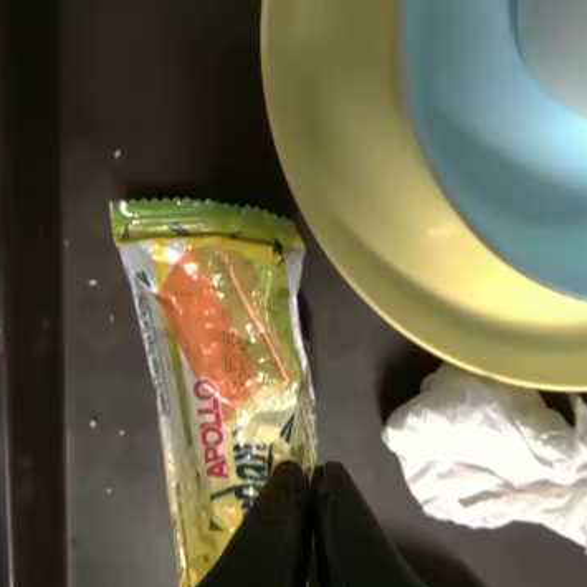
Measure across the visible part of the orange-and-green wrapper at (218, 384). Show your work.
Actual size: about 4.5 cm
Edges: (157, 396), (308, 368)
Size in the image = sqrt((308 - 157)^2 + (396 - 368)^2) = 154 px
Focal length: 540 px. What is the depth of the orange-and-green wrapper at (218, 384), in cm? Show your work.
Distance from the camera = focal length * actual size / size in the image = 540 * 4.5 / 154 = 15.8 cm
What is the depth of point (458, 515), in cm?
17.2
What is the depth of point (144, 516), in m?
0.174
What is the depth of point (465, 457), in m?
0.159
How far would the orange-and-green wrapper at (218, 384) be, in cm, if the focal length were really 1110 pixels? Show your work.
Distance from the camera = focal length * actual size / size in the image = 1110 * 4.5 / 154 = 32.4 cm
